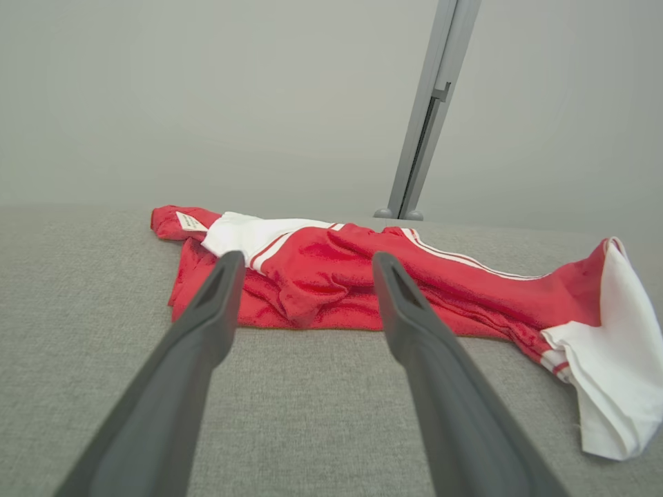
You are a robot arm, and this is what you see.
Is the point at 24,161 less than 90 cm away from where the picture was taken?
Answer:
Yes.
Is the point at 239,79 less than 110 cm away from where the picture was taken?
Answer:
Yes.
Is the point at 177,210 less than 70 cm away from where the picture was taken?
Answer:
Yes.
